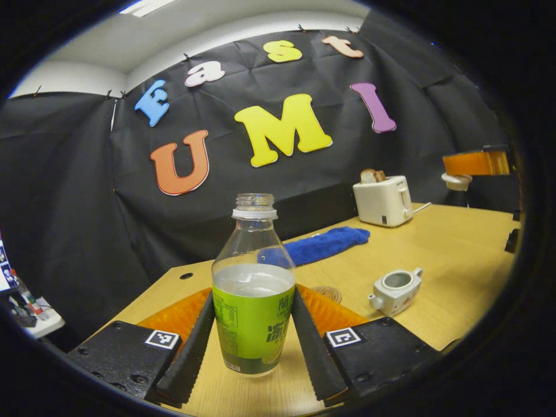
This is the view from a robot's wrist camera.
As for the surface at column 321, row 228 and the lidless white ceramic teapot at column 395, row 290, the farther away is the surface at column 321, row 228.
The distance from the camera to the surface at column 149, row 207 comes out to 61.8 cm.
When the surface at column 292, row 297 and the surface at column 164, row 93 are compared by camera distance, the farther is the surface at column 164, row 93.
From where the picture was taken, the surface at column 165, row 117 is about 62.5 cm away.
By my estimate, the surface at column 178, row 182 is 63.2 cm from the camera.
